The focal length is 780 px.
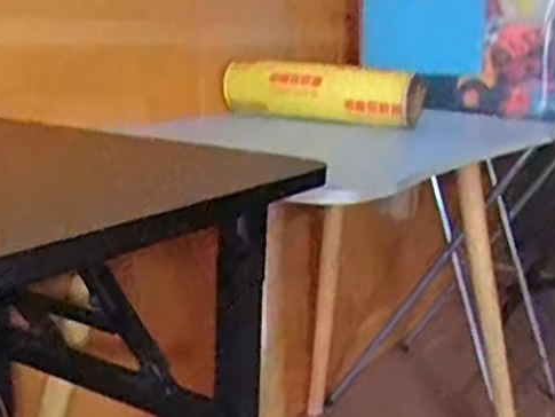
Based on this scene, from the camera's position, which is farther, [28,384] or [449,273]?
[449,273]

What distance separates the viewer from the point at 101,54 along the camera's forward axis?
1271 mm

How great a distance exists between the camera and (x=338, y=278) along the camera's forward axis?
154.5 centimetres

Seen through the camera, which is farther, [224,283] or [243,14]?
[243,14]

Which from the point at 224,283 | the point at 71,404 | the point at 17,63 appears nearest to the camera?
the point at 224,283

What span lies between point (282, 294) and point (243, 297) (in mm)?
910

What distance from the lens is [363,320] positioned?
1.66 metres

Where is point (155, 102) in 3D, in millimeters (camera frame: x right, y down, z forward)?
(-206, -178, 1319)

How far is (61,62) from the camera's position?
1261mm

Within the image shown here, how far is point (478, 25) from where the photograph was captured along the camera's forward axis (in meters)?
1.33

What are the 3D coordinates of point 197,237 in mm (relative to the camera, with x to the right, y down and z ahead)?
(-69, 25, 673)

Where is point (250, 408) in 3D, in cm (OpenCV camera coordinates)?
(-2.5, 18.2, 71.4)

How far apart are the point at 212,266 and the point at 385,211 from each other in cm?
91.6

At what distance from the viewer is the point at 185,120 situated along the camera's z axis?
1.33m

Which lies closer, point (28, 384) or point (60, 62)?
point (28, 384)

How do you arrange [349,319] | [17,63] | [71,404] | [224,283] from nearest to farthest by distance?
[224,283], [71,404], [17,63], [349,319]

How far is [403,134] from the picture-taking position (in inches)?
47.82

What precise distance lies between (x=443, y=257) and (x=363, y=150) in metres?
0.44

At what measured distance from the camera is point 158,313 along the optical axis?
0.72 meters

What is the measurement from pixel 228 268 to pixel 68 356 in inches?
8.94

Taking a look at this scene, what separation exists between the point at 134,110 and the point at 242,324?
2.357ft

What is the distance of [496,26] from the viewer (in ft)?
4.22

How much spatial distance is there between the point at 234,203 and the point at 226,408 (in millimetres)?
193
